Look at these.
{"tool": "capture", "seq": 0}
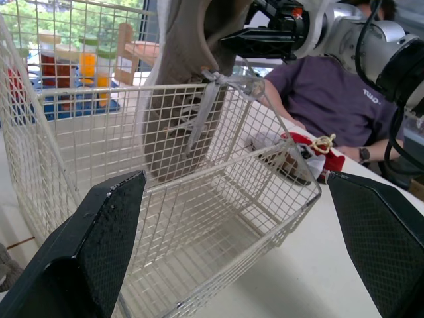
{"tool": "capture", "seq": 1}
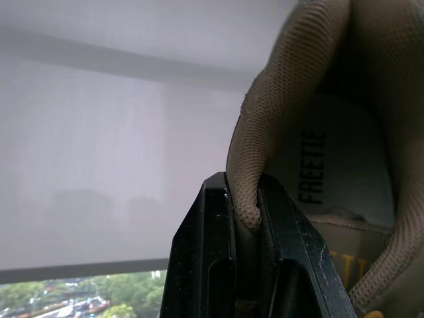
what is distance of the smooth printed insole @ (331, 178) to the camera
104mm
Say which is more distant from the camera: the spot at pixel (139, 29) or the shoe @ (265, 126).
The spot at pixel (139, 29)
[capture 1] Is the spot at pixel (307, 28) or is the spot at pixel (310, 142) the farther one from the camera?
The spot at pixel (310, 142)
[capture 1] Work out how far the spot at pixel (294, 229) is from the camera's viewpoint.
67mm
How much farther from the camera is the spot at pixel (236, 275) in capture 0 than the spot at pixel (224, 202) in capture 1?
186mm
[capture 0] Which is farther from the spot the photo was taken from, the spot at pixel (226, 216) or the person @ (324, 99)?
The person @ (324, 99)
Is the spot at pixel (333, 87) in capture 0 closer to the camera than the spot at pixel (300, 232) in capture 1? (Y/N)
N
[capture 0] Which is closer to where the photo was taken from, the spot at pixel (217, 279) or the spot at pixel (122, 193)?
The spot at pixel (122, 193)
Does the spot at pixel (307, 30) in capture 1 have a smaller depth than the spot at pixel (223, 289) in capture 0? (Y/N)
Y
